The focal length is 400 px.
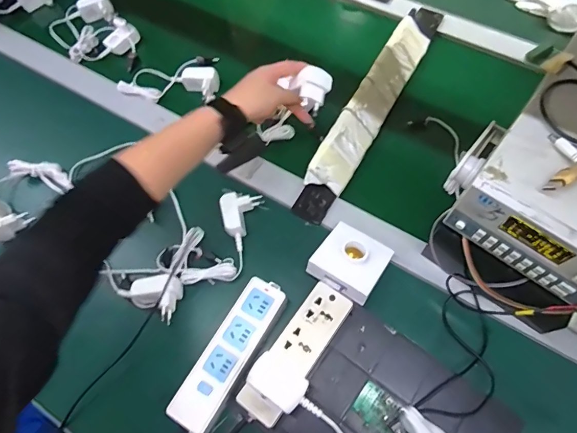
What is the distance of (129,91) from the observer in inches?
27.61

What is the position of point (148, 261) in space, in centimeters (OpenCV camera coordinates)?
(-20.4, 6.7, 58.6)

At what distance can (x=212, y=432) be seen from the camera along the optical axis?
18.87 inches

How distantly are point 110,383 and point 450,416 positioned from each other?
418mm

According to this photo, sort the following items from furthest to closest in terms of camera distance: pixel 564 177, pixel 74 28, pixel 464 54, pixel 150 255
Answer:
pixel 74 28 > pixel 464 54 > pixel 150 255 > pixel 564 177

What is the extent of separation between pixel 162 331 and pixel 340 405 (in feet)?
0.828

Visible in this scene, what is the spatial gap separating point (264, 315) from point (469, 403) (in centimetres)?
26.3

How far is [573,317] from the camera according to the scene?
0.380 m

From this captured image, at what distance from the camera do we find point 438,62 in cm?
71.8

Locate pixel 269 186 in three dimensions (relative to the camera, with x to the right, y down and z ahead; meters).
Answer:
(-0.029, -0.047, 0.615)

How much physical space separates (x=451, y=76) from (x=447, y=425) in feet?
1.868

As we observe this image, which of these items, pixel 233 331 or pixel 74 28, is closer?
pixel 233 331

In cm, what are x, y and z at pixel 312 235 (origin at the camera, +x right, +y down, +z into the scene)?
(3.5, 2.8, 57.8)

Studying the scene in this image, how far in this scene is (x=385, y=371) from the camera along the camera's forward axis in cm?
47.6

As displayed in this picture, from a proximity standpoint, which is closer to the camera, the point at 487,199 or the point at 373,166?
the point at 487,199

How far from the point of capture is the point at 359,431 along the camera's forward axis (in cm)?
45.3

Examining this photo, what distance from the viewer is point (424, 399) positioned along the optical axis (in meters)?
0.456

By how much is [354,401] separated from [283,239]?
0.234 meters

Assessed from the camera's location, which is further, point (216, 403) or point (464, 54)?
point (464, 54)

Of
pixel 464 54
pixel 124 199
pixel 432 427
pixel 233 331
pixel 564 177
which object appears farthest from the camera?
pixel 464 54

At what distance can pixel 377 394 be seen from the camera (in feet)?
1.511

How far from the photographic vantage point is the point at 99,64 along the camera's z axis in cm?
75.7

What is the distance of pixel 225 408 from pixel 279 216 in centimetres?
26.5
